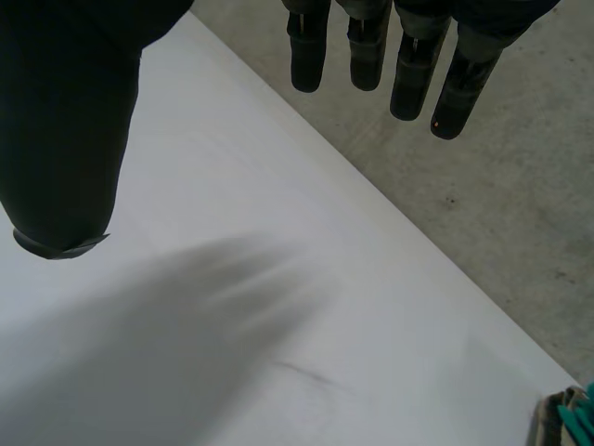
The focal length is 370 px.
Input: How much farther into the scene does the surface at x=233, y=37 lie than the surface at x=589, y=180 (m)?
Output: 0.275
Input: Estimate the distance between the camera and the surface at x=482, y=272. I need it in m.
Output: 0.640
Input: the surface at x=455, y=268 vs the surface at x=307, y=363, which is further away
Output: surface at x=455, y=268
Input: Need depth of the surface at x=153, y=207 from the camera. I need it in m.
Output: 0.260
